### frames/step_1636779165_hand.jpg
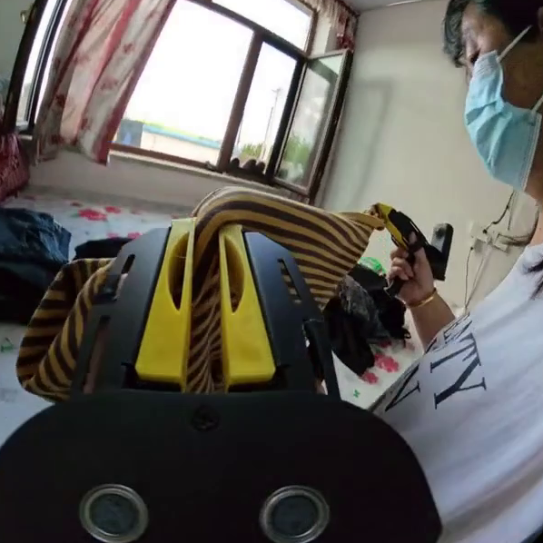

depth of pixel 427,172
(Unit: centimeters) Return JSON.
{"answer_cm": 187}
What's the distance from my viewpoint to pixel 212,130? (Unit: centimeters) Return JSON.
{"answer_cm": 236}
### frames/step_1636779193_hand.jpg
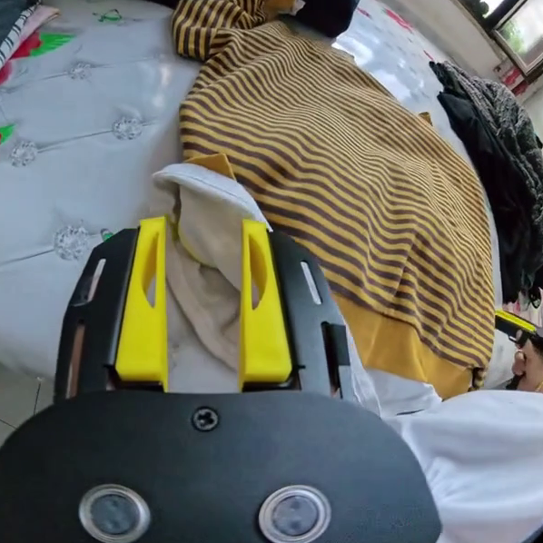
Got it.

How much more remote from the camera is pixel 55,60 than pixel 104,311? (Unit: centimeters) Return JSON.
{"answer_cm": 11}
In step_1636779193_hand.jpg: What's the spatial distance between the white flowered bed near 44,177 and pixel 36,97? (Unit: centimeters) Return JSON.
{"answer_cm": 13}
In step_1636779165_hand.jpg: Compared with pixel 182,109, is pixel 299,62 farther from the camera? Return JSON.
{"answer": true}
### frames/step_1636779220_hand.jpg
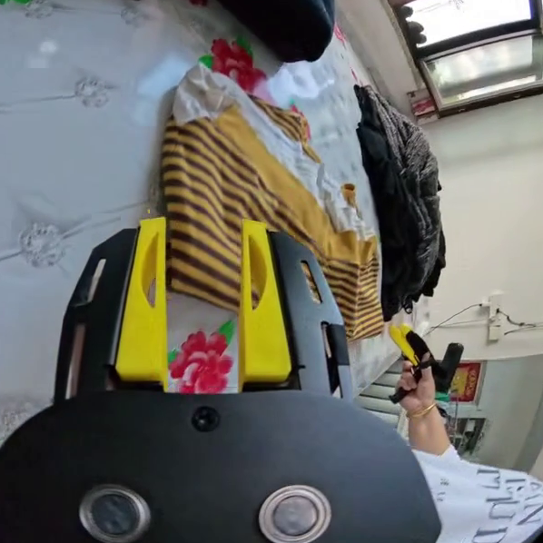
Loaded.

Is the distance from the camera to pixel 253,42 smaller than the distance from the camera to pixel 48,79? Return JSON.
{"answer": false}
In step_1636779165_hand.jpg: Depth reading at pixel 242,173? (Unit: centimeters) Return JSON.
{"answer_cm": 275}
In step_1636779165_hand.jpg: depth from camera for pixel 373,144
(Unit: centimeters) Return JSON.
{"answer_cm": 223}
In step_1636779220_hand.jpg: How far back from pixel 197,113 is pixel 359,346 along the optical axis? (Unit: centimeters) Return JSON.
{"answer_cm": 48}
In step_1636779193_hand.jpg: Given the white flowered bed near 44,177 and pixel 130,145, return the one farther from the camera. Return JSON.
{"answer": "pixel 130,145"}
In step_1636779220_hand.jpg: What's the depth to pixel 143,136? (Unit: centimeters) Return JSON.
{"answer_cm": 21}
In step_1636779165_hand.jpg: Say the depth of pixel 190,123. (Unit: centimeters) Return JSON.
{"answer_cm": 217}
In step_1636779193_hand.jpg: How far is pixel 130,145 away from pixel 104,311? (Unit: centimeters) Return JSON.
{"answer_cm": 23}
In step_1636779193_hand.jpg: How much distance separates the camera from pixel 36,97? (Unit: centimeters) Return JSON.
{"answer_cm": 17}
